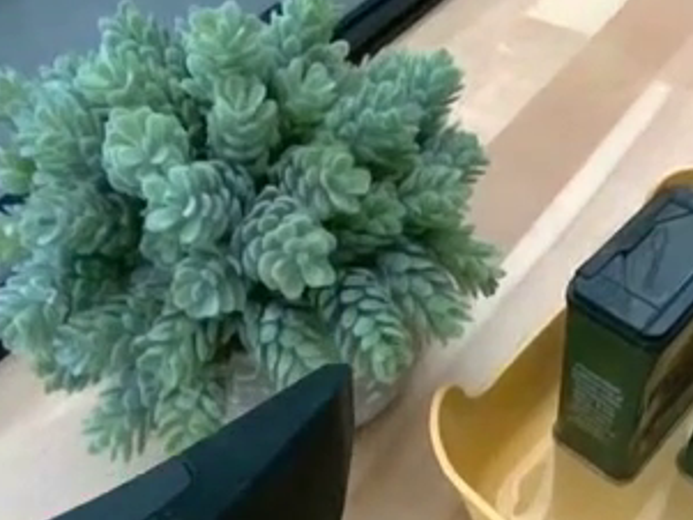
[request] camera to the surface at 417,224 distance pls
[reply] Roughly 8.2 in
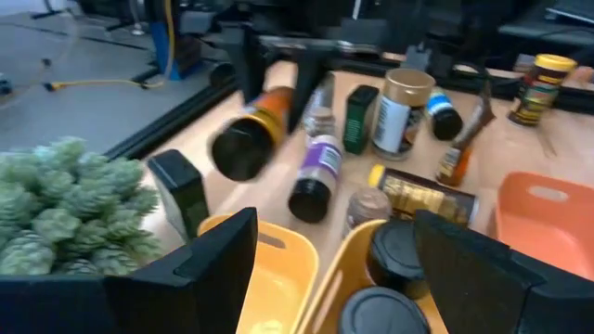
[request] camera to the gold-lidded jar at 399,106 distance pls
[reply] Roughly 14.6 in
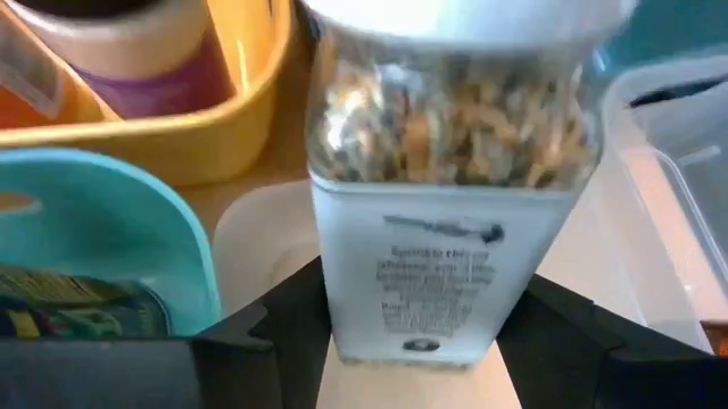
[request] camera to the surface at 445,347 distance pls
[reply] Roughly 3.6 in
